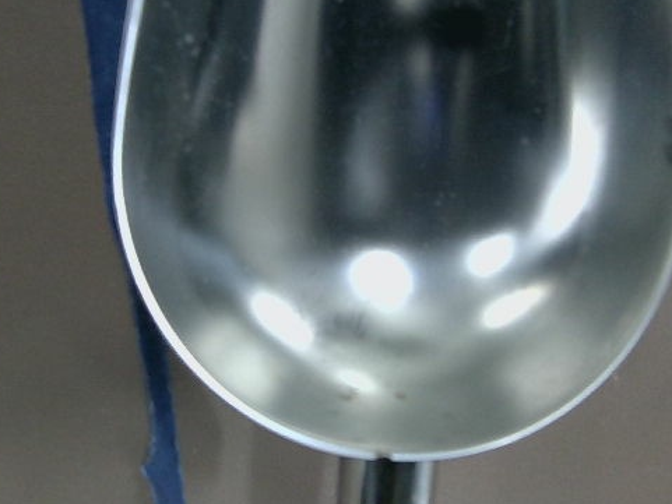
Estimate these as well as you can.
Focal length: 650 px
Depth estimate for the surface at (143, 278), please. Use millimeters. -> 118
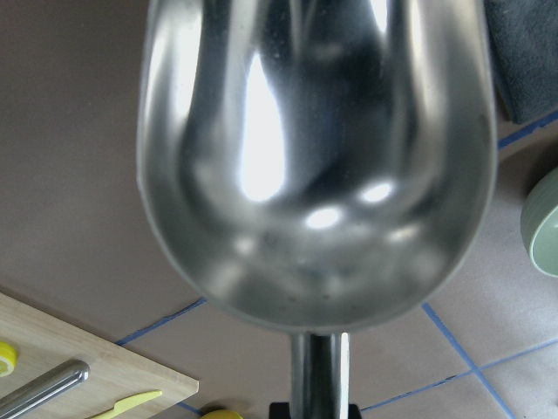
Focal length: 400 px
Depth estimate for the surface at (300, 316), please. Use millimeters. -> 121
